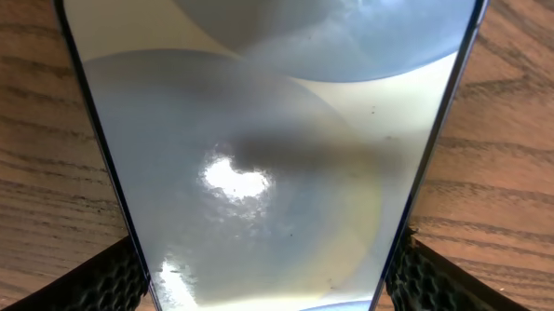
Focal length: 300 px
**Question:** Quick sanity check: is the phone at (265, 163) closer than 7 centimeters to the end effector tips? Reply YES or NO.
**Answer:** YES

